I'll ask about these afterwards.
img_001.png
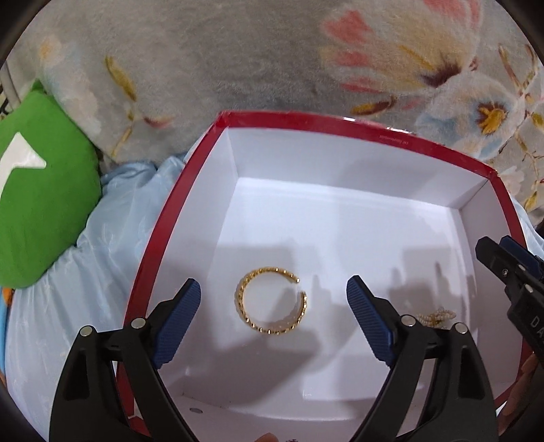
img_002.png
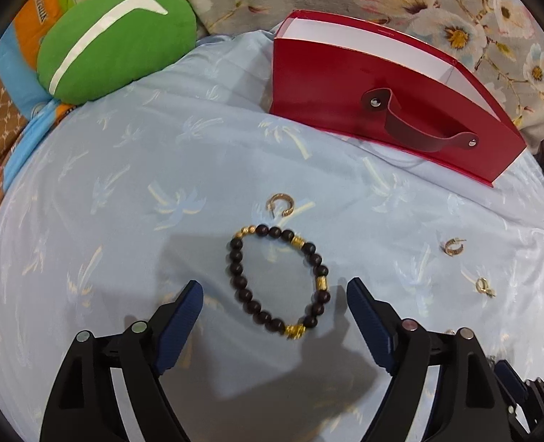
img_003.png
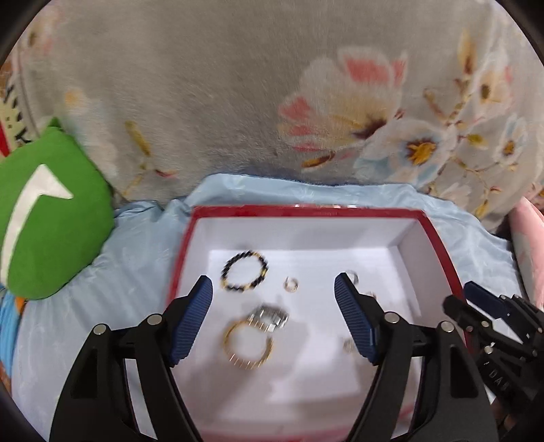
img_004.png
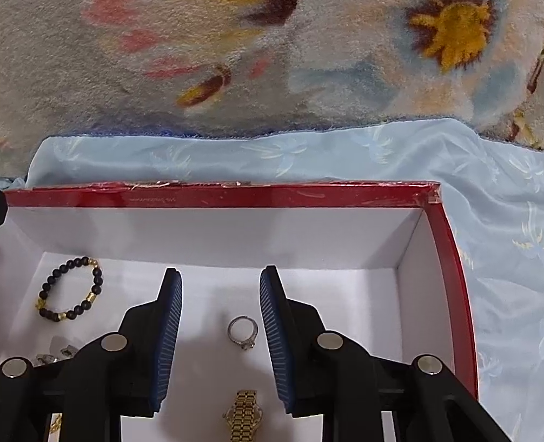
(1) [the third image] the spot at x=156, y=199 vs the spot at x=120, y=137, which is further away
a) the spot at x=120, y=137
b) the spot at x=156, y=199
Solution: b) the spot at x=156, y=199
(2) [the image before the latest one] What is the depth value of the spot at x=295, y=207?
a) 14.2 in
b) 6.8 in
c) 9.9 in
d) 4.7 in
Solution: c) 9.9 in
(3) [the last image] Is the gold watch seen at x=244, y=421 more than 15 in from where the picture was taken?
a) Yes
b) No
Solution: b) No
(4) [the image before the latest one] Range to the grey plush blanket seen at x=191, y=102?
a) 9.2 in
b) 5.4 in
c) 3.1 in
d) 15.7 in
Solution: a) 9.2 in
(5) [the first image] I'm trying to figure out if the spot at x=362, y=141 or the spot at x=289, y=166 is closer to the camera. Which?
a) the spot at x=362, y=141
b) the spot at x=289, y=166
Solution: a) the spot at x=362, y=141
